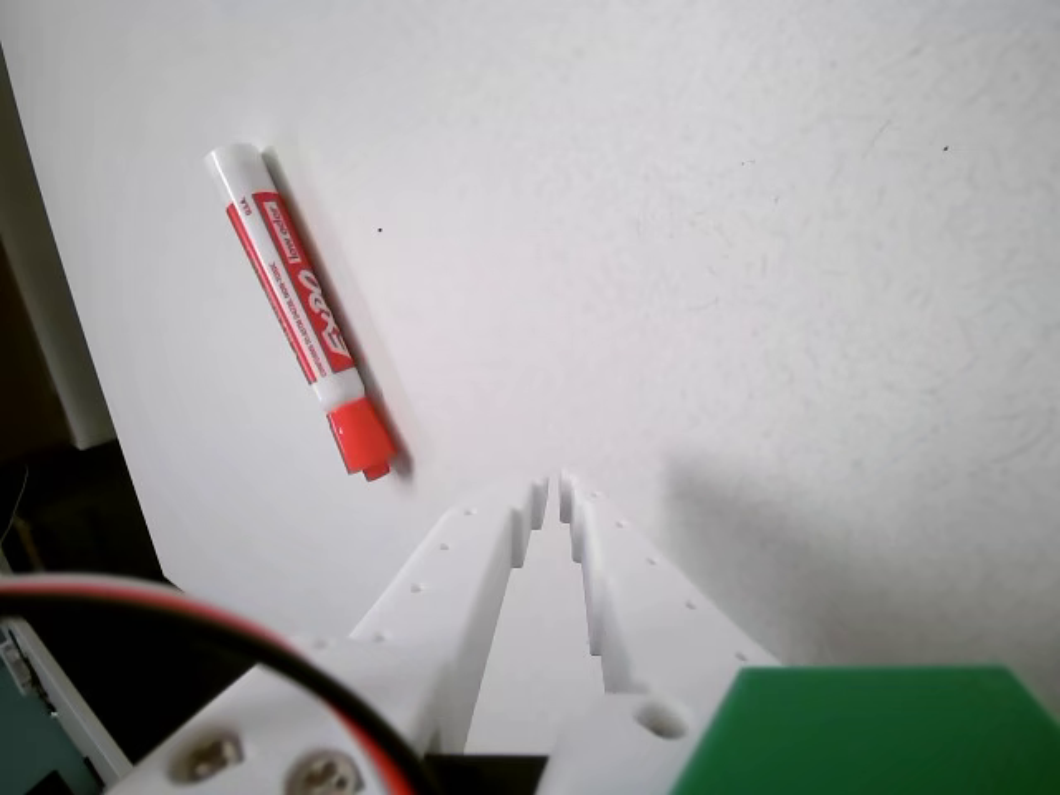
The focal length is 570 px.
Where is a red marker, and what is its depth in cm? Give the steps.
Location: (259, 214)
Endpoints: (226, 146), (381, 476)
Apparent size = sqrt((381 - 226)^2 + (476 - 146)^2) = 365 px
True size ≈ 12.1 cm
Distance = focal length * true size / apparent size = 570 * 12.1 / 365 = 18.9 cm
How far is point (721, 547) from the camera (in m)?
0.137
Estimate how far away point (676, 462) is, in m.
0.138
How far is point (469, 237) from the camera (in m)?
0.156
